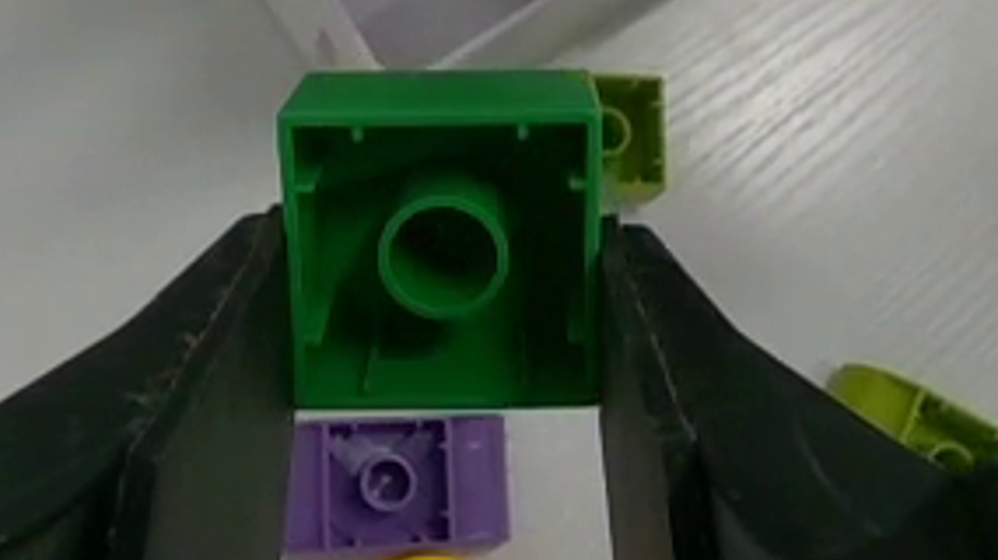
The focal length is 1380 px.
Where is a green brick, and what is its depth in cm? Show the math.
Position in the image: (632, 99)
Opposite edges: (628, 73), (634, 202)
Span in the image = √((634 − 628)² + (202 − 73)²) = 129 px
Actual span ≈ 3.5 cm
Depth = focal length × actual span / span in the image = 1380 × 3.5 / 129 = 37.4 cm
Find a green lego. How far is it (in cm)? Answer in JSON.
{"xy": [439, 187], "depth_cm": 14.3}
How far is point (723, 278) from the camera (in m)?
0.38
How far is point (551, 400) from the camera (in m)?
0.14
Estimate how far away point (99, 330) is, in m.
0.35
